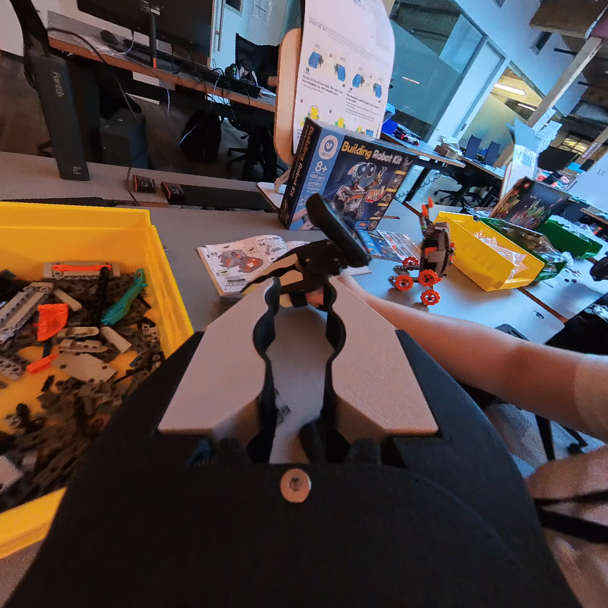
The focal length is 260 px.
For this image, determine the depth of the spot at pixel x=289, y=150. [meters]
Roughly 0.593m.
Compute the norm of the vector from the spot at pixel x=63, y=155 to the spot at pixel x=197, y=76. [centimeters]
Roughly 138.1cm.
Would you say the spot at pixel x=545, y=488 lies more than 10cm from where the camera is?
Yes.
